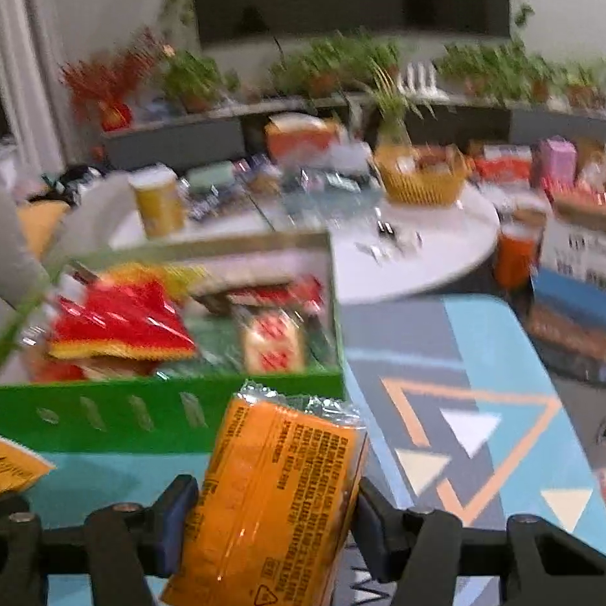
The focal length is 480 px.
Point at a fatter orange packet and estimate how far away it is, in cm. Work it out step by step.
Location: (268, 524)
Edges: (202, 492), (348, 530)
Apparent size = sqrt((348 - 202)**2 + (530 - 492)**2) = 151 px
Real size ~ 3.8 cm
Depth = focal length * real size / apparent size = 480 * 3.8 / 151 = 12.1 cm
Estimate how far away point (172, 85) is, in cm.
197.5
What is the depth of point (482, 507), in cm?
26.2
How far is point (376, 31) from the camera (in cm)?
189.3
